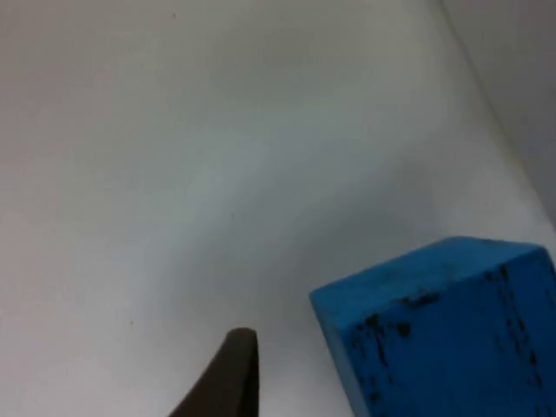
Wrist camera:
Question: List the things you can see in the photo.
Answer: A block, a dark gripper finger, a pale surface

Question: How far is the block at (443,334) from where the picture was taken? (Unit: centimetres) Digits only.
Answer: 11.4

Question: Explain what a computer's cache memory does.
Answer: It keeps recently or often used data close to the processor so it can be reached faster.

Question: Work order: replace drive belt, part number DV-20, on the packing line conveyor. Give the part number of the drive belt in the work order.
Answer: DV-20

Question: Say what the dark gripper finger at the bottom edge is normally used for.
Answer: Gripping and holding objects

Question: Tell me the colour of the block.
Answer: The block is blue with dark marks on it.

